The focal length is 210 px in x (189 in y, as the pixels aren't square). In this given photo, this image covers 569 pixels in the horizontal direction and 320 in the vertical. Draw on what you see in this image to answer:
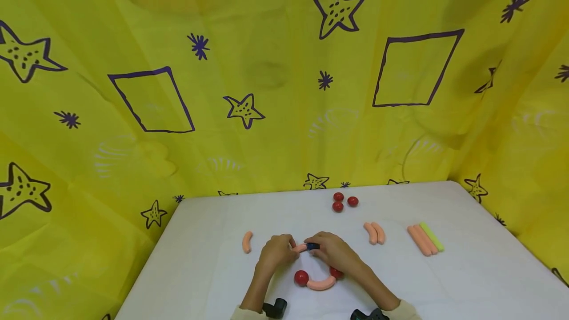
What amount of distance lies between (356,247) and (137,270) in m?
0.597

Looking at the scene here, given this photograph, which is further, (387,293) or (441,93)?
(441,93)

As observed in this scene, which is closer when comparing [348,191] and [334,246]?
[334,246]

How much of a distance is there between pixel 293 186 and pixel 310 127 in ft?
0.875

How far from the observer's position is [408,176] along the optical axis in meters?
0.718

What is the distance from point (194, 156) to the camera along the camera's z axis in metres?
0.652

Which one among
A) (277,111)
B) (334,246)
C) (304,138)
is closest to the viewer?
(334,246)

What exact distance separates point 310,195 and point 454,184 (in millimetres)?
477

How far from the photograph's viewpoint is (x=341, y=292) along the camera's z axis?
1.566 ft

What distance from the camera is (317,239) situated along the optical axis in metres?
0.543

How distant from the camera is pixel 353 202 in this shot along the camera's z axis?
2.216ft

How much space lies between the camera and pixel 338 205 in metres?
0.656

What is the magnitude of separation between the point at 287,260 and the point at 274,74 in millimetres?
486

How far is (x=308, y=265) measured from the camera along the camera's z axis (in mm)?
541

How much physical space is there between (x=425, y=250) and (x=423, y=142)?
33.2cm

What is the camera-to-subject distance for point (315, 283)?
19.19 inches

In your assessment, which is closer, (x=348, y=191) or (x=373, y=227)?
(x=373, y=227)

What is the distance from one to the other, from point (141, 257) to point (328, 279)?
520 mm

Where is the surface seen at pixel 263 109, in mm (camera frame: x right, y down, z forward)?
(-44, -142, 534)

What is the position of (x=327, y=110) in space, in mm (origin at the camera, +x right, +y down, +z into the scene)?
(123, -145, 553)

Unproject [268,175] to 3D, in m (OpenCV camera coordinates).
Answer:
(-0.041, 0.057, 0.715)

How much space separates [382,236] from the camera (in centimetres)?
56.7

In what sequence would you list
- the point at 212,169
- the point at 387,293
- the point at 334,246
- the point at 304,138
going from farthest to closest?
1. the point at 212,169
2. the point at 304,138
3. the point at 334,246
4. the point at 387,293
